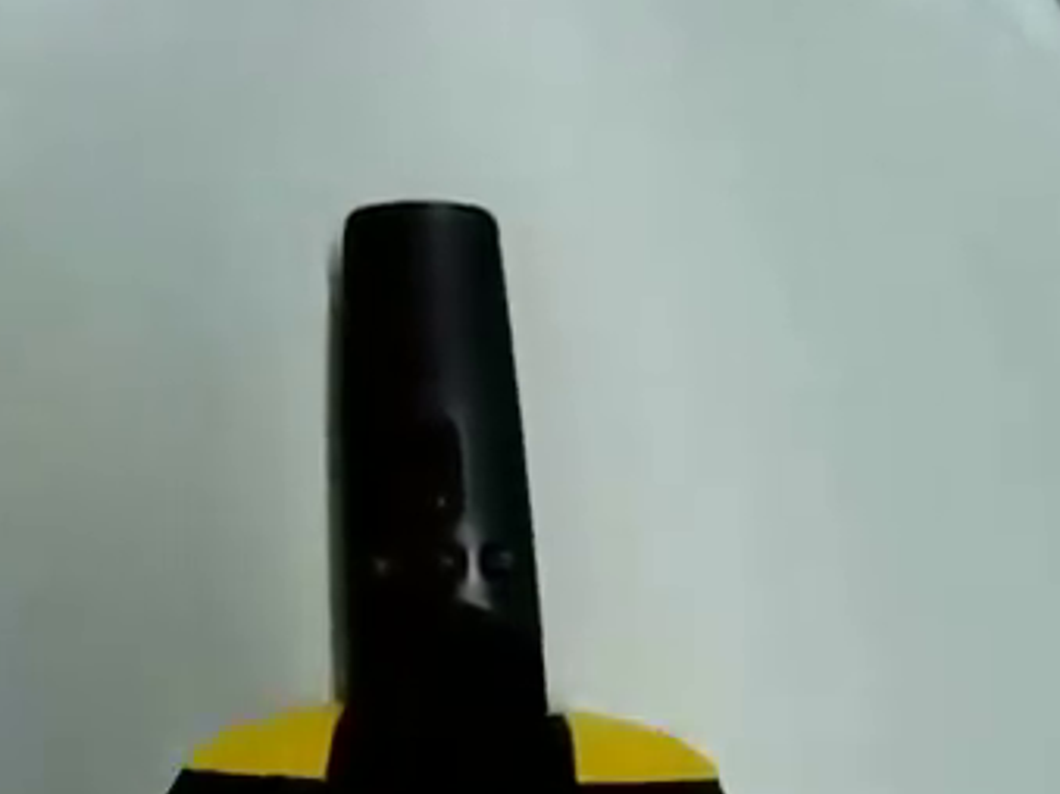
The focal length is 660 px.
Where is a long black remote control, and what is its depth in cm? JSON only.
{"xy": [448, 689], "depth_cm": 10.8}
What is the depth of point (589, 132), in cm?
18.2
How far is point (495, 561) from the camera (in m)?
0.12
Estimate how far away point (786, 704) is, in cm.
12.3
